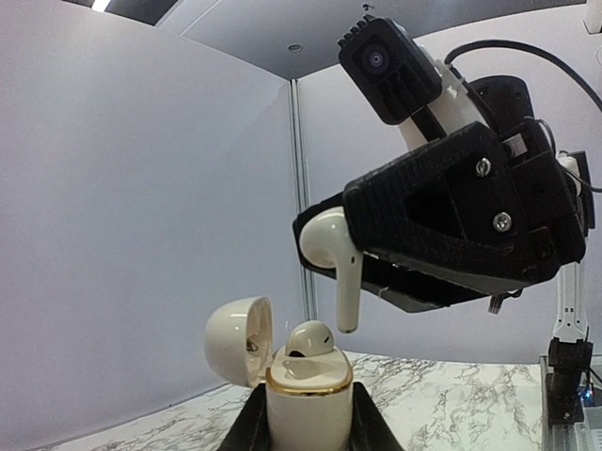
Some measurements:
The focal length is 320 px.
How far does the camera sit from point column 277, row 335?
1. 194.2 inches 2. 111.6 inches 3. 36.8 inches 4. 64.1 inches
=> 3
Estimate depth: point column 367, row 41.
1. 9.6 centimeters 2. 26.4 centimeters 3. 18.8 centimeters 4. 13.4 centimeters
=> 4
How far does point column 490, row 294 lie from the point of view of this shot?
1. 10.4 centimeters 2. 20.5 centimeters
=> 1
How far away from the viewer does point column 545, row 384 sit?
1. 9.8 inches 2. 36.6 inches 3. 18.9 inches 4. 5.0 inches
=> 3
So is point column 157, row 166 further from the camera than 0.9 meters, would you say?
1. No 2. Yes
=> 1
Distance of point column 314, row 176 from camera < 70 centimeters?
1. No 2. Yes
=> 1
